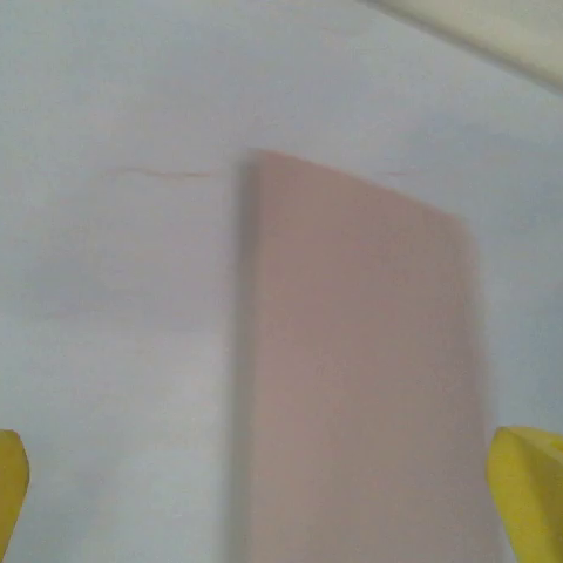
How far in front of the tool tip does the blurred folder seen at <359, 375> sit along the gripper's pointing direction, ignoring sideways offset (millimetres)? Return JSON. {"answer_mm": 213}
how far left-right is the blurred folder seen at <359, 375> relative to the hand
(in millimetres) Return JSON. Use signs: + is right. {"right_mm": 81}
